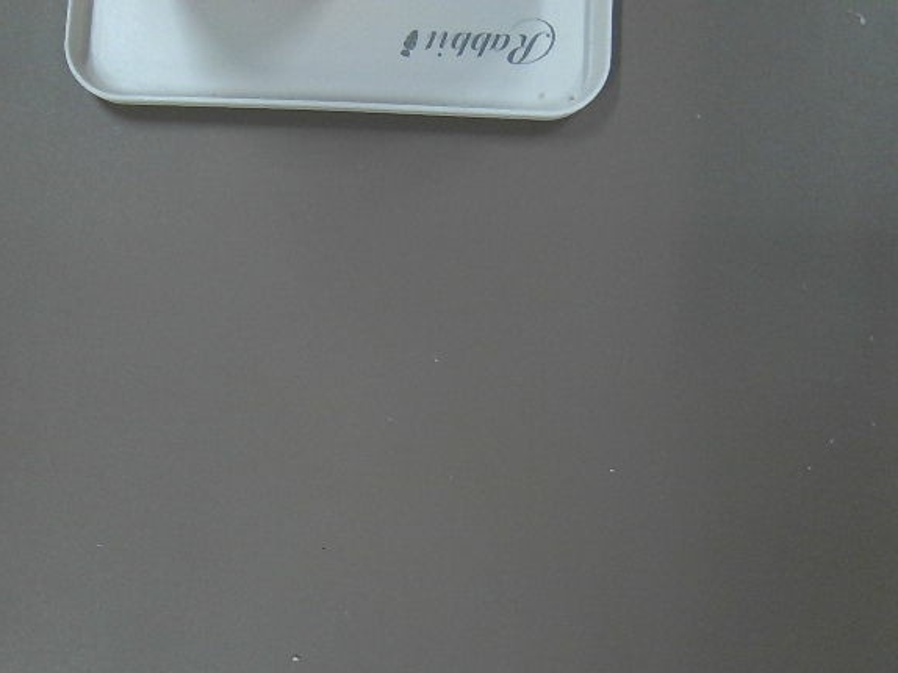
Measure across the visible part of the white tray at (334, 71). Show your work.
Physical span ≈ 30.6 cm
Edges: (66, 60), (610, 60)
Span in the image = 610 - 66 = 544 px
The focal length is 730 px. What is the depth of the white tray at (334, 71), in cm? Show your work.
Distance = focal length × physical span / span in the image = 730 × 30.6 / 544 = 41.1 cm
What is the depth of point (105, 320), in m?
0.405
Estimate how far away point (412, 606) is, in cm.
39.3
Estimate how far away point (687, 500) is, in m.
0.393
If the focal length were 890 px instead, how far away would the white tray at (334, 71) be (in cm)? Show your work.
Distance = focal length × physical span / span in the image = 890 × 30.6 / 544 = 50.1 cm
